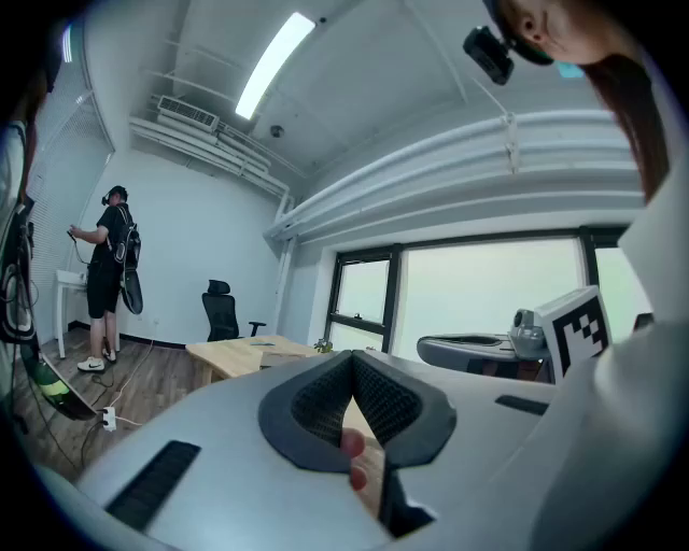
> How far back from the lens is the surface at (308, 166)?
2.50 meters.
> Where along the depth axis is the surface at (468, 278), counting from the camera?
1.18 meters.
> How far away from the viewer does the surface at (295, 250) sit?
2.57 meters.
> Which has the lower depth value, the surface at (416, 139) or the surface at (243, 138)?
The surface at (416, 139).
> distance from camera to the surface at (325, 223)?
1.87 meters.
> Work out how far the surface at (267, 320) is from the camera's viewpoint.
2.51 meters.
